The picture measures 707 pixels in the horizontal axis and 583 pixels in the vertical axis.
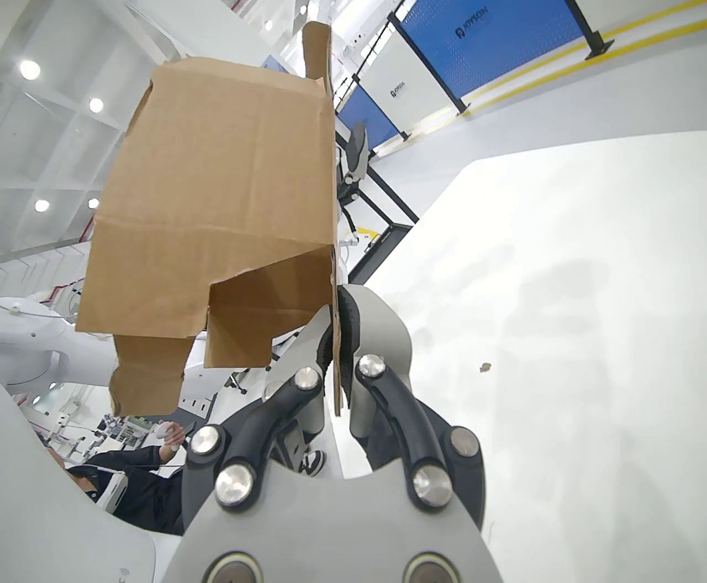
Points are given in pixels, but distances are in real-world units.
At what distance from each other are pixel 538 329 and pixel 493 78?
116.34 inches

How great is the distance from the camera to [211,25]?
2999 millimetres

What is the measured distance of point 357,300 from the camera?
0.103 meters

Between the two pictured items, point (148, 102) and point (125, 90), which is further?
point (125, 90)

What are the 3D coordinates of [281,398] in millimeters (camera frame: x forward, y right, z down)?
(73, -16, 28)

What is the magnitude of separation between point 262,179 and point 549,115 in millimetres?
2224

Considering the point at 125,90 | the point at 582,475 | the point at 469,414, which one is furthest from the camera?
the point at 125,90

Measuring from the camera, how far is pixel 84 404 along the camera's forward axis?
131.04 inches

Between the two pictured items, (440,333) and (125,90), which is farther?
(125,90)

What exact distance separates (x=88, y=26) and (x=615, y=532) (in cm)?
523.7

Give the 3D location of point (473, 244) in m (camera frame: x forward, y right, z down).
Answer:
(0.443, 0.223, -0.085)

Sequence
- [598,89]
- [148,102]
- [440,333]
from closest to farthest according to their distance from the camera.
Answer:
[148,102] < [440,333] < [598,89]

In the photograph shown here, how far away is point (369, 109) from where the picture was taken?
12.527ft

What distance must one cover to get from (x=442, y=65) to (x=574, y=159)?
296.2 cm

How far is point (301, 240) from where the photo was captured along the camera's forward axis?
9.7 cm

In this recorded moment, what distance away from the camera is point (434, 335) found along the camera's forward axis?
1.293ft

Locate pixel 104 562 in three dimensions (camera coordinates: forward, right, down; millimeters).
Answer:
(287, -273, 308)

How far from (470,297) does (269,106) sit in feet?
1.172

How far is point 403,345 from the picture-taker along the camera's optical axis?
8.7cm

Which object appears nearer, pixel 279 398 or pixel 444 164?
pixel 279 398

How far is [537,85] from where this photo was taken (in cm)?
182.2

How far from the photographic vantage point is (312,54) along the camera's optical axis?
0.448 ft

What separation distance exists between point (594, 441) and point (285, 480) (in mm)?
258
